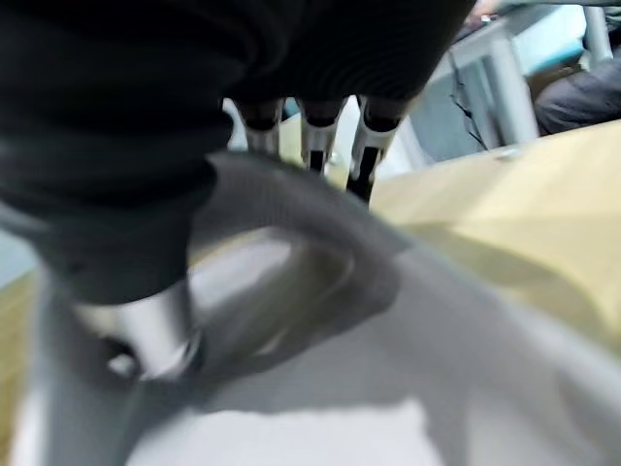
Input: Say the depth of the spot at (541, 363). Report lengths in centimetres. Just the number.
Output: 9.3
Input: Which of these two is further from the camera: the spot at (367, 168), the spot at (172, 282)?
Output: spot at (367, 168)
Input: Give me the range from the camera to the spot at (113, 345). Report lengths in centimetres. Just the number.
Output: 9.8
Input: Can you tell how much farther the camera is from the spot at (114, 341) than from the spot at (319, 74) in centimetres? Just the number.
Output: 2.2
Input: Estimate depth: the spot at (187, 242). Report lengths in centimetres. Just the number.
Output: 7.3
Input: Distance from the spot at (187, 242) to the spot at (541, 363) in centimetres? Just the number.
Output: 10.8
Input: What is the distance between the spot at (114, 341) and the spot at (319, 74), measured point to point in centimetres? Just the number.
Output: 9.3
